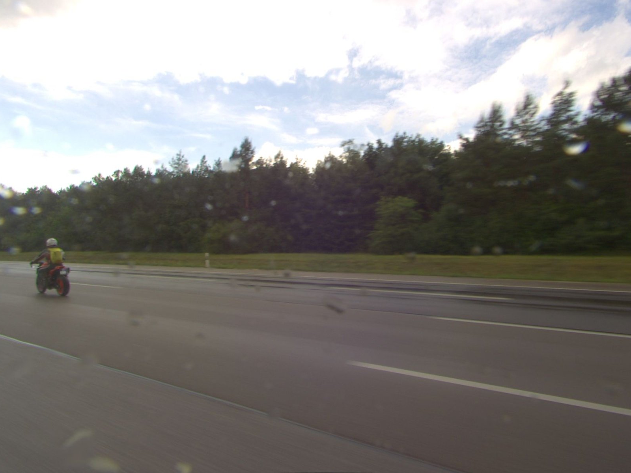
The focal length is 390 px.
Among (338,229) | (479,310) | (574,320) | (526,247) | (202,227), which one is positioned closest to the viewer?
(574,320)

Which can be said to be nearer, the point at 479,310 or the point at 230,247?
the point at 479,310

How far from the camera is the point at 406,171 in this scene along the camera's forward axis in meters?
37.7

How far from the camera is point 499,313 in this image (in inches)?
334

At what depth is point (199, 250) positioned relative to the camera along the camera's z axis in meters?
42.3

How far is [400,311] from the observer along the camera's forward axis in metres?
8.89

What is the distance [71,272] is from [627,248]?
26748 mm

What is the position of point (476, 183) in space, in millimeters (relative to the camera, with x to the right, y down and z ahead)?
(13127, -4132, 31250)

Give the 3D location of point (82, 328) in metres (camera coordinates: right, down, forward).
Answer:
(-4.24, 1.61, 7.12)

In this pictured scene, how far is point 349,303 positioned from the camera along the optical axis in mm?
10065

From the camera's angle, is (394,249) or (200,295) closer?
(200,295)

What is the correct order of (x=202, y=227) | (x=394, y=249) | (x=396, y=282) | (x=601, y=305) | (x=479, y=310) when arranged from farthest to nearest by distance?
(x=202, y=227) > (x=394, y=249) > (x=396, y=282) > (x=601, y=305) > (x=479, y=310)

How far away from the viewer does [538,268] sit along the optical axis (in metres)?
20.4

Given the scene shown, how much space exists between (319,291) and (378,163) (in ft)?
103

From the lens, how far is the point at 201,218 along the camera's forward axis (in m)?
45.6

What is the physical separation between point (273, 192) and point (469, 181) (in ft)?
69.9

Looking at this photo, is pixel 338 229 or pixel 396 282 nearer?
pixel 396 282

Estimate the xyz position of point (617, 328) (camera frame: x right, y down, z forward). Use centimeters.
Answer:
(554, 162, 696)

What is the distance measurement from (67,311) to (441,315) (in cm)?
844

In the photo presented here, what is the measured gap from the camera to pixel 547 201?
1048 inches

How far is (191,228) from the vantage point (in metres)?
43.3

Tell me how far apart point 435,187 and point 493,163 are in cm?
896

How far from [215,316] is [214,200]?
143 feet
